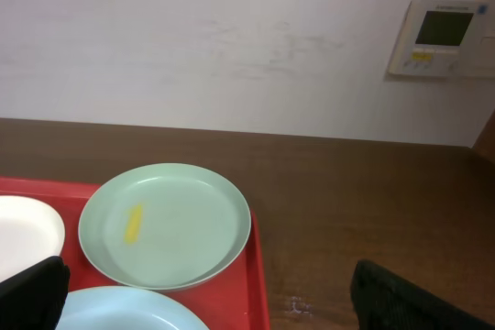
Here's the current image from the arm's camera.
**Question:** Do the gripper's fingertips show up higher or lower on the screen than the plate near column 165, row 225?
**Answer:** The gripper's fingertips are lower in the camera image.

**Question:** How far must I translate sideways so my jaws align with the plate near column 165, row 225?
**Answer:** My estimate is 5.2 centimeters left.

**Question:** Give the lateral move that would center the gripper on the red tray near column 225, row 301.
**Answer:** Around 1.6 centimeters right.

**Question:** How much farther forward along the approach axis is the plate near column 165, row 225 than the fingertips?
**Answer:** About 21.5 centimeters, forward only.

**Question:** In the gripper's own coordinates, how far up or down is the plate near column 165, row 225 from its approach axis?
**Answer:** Move 14.0 centimeters down.

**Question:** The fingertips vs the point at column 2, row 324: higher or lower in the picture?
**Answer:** The fingertips are higher in the picture.

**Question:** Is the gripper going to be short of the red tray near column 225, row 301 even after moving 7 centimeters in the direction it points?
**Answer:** Yes

